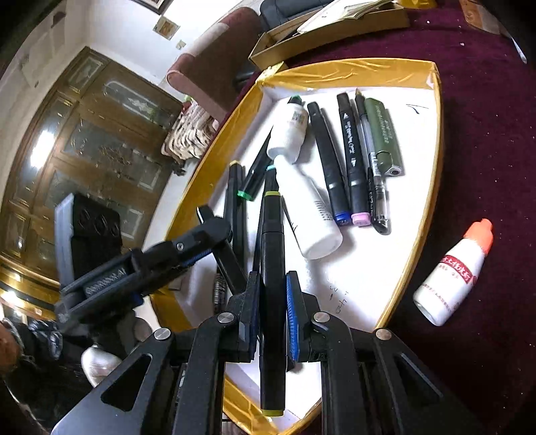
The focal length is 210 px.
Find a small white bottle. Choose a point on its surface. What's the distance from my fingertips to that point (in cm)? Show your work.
Where the fingertips would meet: at (271, 283), depth ≈ 12.9 cm
Small white bottle: at (317, 233), depth ≈ 12.5 cm
Forward = object depth − fingertip depth = 12.5 − 12.9 = -0.4 cm
Right of the fingertips ≈ 2.8 cm
Down from the fingertips ≈ -3.2 cm
Straight-line distance = √(forward² + right² + down²) = √((-0.4)² + 2.8² + (-3.2)²) = 4.3 cm
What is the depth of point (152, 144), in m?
2.521
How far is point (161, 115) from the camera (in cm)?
248.2
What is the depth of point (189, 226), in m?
0.238
